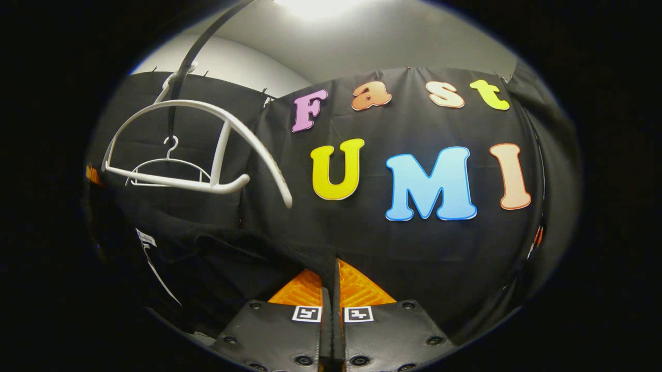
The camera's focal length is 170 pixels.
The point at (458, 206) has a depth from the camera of 44.4 cm.
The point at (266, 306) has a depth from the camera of 6.1 cm.
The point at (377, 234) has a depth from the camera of 58.7 cm.
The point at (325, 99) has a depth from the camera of 87.1 cm.
